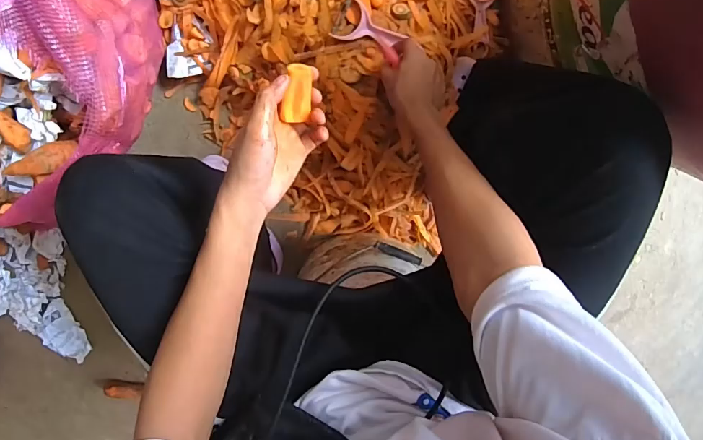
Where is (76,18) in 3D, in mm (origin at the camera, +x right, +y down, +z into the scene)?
(-312, -229, 401)

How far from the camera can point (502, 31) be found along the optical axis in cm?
67.6

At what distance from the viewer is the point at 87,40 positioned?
42.4cm

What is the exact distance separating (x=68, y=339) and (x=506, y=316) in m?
0.90

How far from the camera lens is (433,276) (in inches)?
16.66

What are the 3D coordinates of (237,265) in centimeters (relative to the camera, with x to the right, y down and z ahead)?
(-9.8, 4.1, 37.7)

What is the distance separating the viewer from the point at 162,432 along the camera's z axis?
30.7 cm

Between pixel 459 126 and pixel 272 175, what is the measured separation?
1.152 ft

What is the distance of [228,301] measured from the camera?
36.8 cm

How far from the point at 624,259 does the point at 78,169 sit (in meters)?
0.51

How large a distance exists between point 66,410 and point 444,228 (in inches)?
43.03

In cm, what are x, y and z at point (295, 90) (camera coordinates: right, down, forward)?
(-4.9, -11.7, 38.9)

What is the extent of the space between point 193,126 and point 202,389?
1.667 ft

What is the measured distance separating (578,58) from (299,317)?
1.409 feet

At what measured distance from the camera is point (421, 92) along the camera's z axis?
1.607 ft

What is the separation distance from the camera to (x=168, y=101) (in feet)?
2.29

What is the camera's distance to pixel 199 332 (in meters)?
0.34

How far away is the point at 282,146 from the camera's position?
40.7cm
